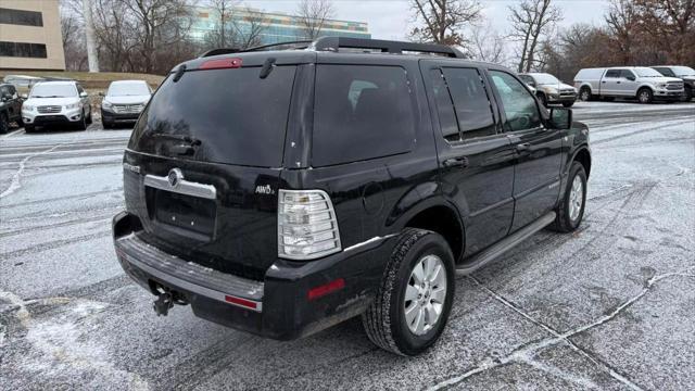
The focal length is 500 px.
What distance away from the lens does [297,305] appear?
94.3 inches

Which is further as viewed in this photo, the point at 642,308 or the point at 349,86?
the point at 642,308

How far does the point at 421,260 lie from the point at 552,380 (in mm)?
988

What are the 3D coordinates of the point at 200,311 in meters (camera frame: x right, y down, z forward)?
(-0.78, 0.61, 2.66)

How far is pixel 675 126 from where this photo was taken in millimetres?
15008

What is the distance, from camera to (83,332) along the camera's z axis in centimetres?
341

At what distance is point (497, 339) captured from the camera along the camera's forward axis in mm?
3283

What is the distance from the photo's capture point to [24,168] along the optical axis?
30.3 ft

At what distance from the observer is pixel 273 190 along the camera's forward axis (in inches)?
96.1

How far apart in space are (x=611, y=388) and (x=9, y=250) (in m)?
5.29

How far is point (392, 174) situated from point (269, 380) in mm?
1371

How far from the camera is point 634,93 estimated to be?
85.2 feet

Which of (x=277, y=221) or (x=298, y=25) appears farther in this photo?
(x=298, y=25)

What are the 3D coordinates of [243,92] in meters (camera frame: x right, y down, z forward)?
(-0.56, -0.56, 2.73)

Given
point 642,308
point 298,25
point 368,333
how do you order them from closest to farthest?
point 368,333 < point 642,308 < point 298,25

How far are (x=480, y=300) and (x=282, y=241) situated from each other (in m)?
2.01

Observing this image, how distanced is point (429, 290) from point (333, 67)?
1.46m

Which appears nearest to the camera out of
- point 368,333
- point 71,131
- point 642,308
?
point 368,333

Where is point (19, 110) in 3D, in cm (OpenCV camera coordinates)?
(-1134, -294, 1742)

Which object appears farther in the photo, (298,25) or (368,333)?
(298,25)

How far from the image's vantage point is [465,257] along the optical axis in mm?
3662

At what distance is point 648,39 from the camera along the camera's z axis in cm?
3994

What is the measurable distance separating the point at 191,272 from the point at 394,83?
1618 mm
